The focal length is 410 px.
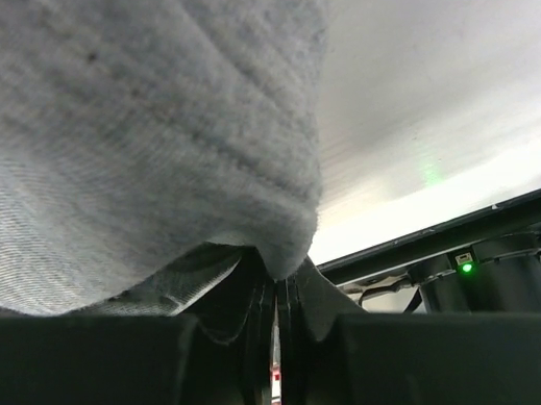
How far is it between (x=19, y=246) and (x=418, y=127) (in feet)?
0.271

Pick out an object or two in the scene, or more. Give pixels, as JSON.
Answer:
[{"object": "grey t-shirt", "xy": [123, 120]}]

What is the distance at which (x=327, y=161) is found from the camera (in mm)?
100

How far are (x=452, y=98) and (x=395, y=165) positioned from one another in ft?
0.093

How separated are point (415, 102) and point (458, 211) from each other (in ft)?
0.302

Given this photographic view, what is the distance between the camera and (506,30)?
0.068 meters

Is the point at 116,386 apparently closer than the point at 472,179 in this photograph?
Yes

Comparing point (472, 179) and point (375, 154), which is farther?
point (472, 179)

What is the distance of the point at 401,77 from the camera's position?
0.074 metres

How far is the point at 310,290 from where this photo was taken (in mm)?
93

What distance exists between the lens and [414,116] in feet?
0.288

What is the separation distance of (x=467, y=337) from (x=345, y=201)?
9.7 cm

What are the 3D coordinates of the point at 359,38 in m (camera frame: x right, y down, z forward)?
(0.014, -0.026, 0.063)

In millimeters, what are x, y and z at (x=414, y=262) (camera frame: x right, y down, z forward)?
(68, 29, 194)

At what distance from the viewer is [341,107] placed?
0.263 ft

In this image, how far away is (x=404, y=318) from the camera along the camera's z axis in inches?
1.31

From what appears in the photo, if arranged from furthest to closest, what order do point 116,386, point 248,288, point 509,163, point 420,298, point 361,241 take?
point 420,298, point 361,241, point 509,163, point 248,288, point 116,386

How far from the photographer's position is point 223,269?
0.347ft
